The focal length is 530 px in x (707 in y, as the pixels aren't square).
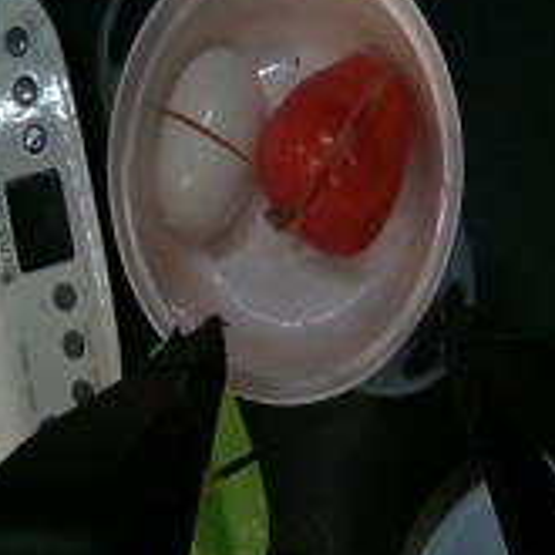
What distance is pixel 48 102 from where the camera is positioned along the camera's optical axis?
0.699ft

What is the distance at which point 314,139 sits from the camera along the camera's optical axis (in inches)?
6.94

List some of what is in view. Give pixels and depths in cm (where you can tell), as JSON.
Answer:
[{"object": "red apple", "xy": [331, 153], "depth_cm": 17.5}, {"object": "pale pinkish-white pot", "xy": [415, 28]}, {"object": "green leaf", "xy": [223, 533]}]

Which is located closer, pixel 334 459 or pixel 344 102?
pixel 344 102

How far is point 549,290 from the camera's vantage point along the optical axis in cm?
21.4

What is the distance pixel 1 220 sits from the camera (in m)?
0.214

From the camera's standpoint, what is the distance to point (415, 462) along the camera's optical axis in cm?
22.7

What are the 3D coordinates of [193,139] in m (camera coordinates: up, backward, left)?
(0.036, -0.185, 0.029)

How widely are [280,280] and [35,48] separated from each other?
11.9 centimetres

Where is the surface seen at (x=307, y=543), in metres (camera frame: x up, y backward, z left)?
(-0.087, -0.232, -0.013)

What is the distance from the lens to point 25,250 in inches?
8.48

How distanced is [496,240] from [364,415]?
0.079 metres

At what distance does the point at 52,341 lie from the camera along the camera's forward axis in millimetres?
216

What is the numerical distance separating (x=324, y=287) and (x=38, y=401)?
11.9 centimetres

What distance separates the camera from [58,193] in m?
0.214

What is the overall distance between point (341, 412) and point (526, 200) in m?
0.103
